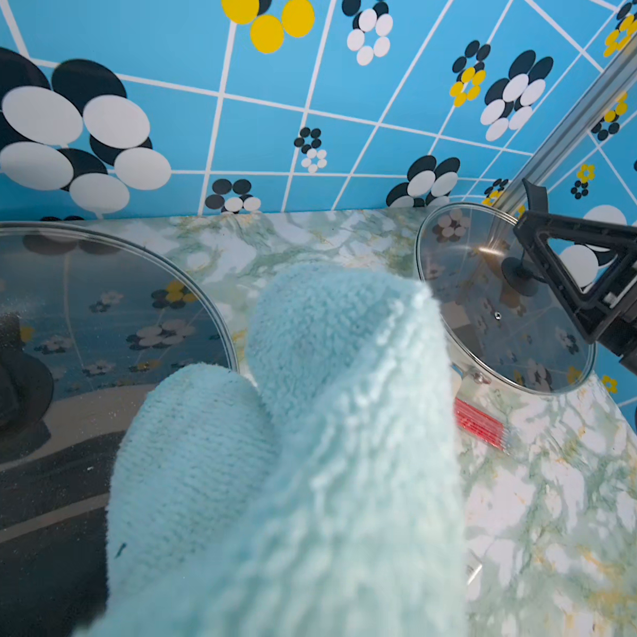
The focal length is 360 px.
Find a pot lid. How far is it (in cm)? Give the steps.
Pixel: (506, 319)
Edges: (438, 209), (556, 392)
Size in the image = sqrt((556 - 438)**2 + (392 - 209)**2) = 218 px
True size ~ 29.9 cm
Distance = focal length * true size / size in the image = 360 * 29.9 / 218 = 49.4 cm
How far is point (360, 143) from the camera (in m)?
0.514
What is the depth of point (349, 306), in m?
0.064
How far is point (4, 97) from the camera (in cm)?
31.1
